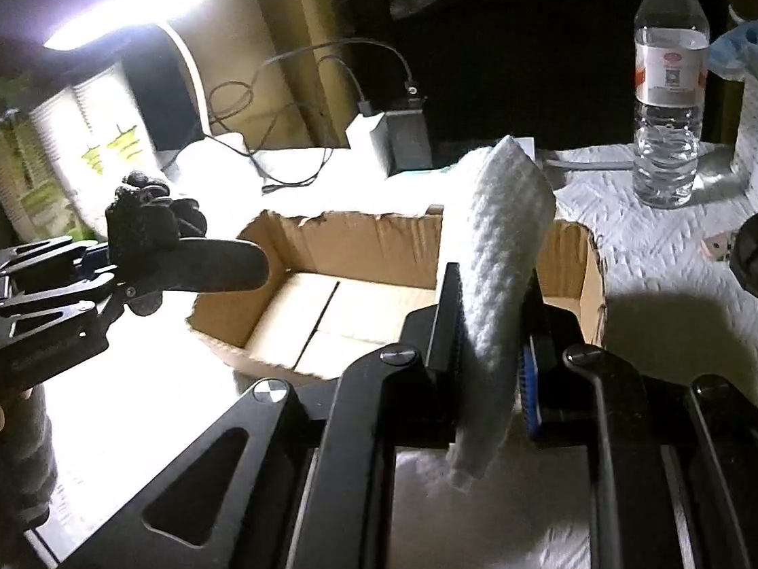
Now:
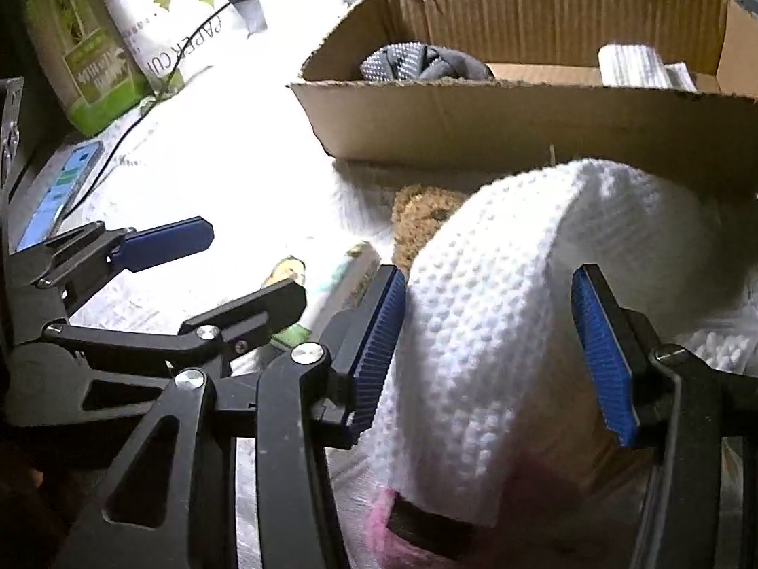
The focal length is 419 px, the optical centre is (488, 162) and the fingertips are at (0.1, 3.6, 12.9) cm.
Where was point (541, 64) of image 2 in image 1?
[405, 286]
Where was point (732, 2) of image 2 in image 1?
[593, 232]
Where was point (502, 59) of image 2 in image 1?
[373, 279]
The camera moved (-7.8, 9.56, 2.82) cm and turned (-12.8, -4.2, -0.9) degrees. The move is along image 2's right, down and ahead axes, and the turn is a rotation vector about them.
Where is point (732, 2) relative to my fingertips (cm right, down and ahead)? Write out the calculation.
In image 1: (593, 232)
Lens distortion: too large to triangulate
Depth ≈ 22.6 cm
Right of the camera ≈ 16.0 cm
Down from the camera ≈ -10.5 cm
From the fingertips = (right, down, depth) - fingertips = (16.0, -10.5, 22.6) - (0.1, 3.6, 12.9) = (15.9, -14.1, 9.7) cm
Would closing now pinch that exact spot? no
